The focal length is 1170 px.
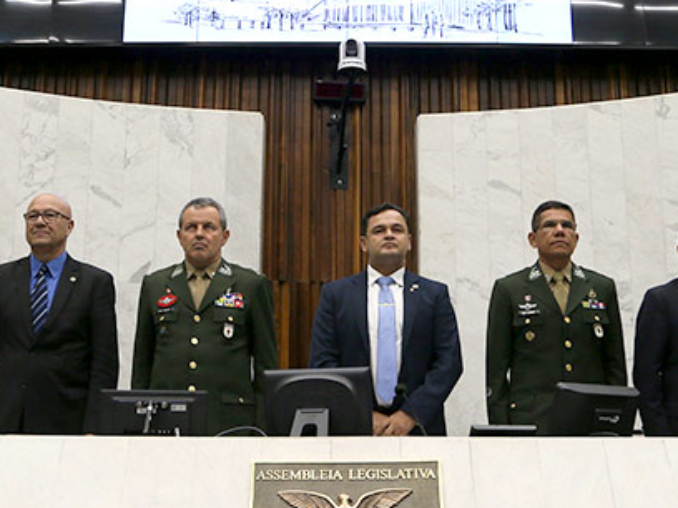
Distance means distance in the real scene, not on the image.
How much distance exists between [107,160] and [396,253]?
2.39 metres

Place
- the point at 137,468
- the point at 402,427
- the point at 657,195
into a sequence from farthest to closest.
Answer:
the point at 657,195 → the point at 402,427 → the point at 137,468

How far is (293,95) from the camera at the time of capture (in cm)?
591

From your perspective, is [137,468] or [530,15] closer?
[137,468]

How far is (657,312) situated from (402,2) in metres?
3.01

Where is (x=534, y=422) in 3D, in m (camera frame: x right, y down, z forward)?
(0.54, 0.47, 3.28)

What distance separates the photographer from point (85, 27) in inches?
225

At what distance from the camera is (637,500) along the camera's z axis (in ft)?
7.50

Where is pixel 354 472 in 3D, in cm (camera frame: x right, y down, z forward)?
(3, 43, 230)

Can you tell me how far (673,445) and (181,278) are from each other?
1526 millimetres

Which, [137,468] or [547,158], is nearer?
[137,468]

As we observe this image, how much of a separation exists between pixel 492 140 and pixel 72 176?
1986 millimetres

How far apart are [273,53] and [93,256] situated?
4.55 ft

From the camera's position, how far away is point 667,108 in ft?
17.9

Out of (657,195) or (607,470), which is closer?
(607,470)

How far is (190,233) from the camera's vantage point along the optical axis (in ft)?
10.8

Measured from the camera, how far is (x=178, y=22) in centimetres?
574

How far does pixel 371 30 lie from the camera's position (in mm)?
5743

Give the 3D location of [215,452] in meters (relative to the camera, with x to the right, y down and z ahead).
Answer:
(-0.25, 0.40, 2.35)

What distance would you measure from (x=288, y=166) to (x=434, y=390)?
2.63 metres

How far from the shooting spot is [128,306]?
5.35 metres

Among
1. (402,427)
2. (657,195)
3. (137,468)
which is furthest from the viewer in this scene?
(657,195)

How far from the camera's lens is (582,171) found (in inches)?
215
